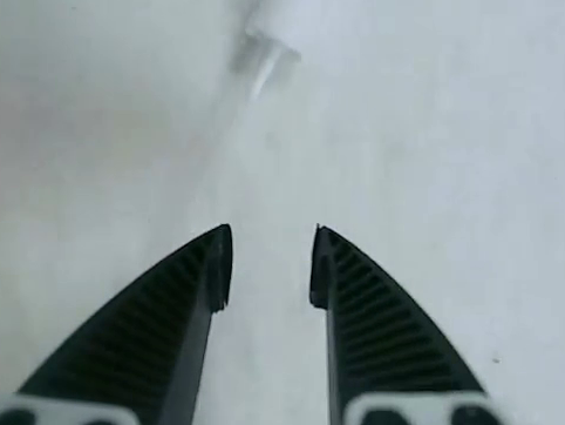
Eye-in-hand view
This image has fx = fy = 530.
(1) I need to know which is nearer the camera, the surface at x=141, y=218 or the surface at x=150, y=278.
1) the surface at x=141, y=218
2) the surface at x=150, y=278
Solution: 2
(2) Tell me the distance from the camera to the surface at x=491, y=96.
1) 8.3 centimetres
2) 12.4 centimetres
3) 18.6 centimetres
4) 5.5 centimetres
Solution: 3
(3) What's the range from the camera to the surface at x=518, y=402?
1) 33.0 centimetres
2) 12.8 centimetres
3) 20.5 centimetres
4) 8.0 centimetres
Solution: 3
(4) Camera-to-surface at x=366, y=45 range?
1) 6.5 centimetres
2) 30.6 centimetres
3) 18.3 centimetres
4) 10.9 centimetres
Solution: 3
